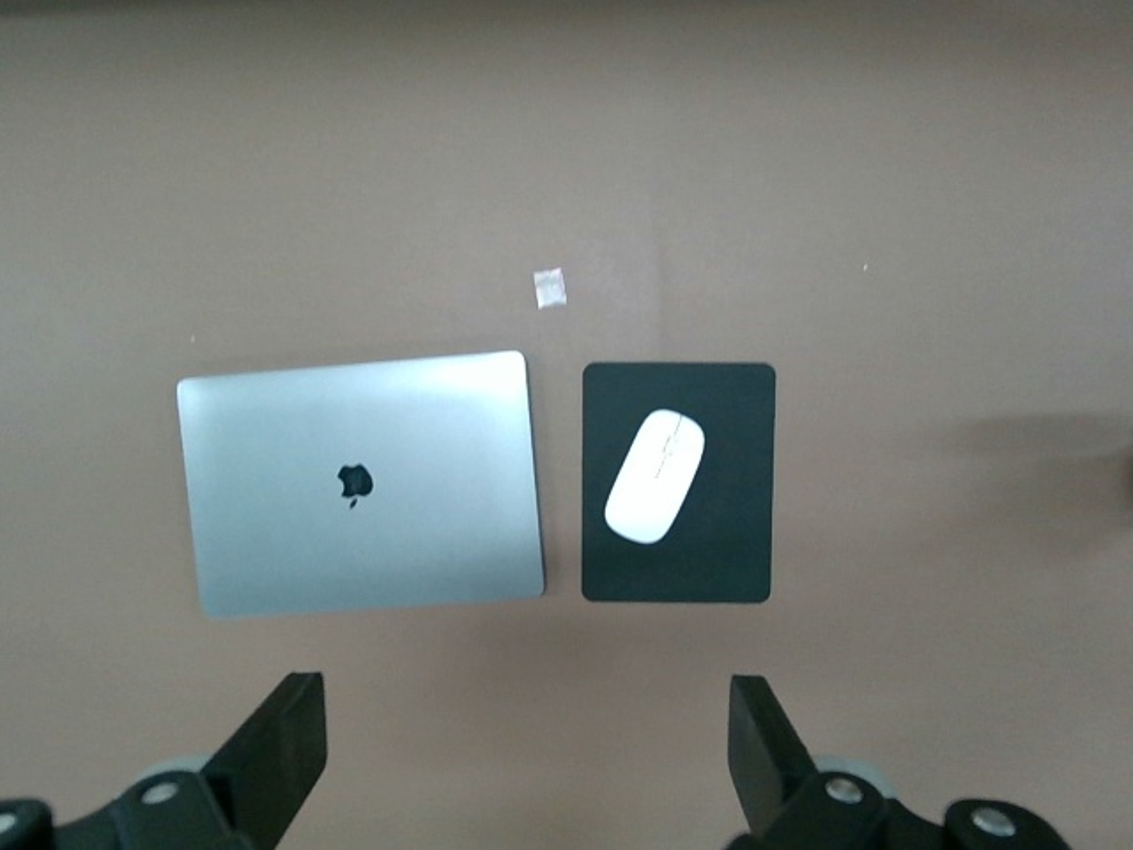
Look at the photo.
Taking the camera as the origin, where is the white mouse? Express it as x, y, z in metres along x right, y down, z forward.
(0.077, 0.023, 0.583)
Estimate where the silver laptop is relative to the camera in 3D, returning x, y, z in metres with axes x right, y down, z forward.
(-0.174, 0.045, 0.581)
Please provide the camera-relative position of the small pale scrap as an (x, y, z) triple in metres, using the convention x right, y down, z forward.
(-0.019, -0.126, 0.578)
